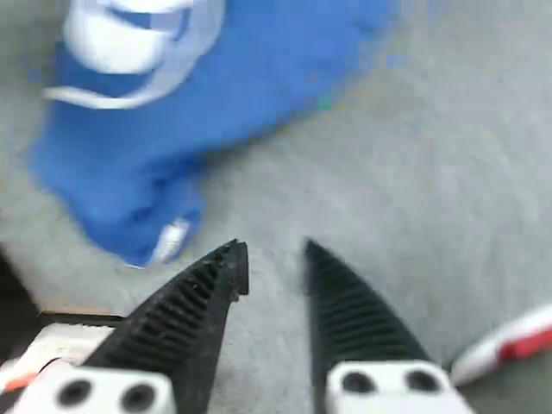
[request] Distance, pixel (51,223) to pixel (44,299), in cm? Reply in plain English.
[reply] Pixel (51,223) and pixel (44,299) sit about 5.0 cm from each other.
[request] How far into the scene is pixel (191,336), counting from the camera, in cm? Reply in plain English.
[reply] Measured from the camera, pixel (191,336) is 9.3 cm away.
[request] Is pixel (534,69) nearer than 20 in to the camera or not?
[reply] yep
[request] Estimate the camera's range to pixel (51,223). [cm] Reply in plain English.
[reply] Pixel (51,223) is at a depth of 23.1 cm.
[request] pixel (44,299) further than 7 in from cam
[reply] yep
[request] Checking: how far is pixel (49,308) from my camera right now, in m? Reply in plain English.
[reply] Pixel (49,308) has a depth from the camera of 0.245 m.
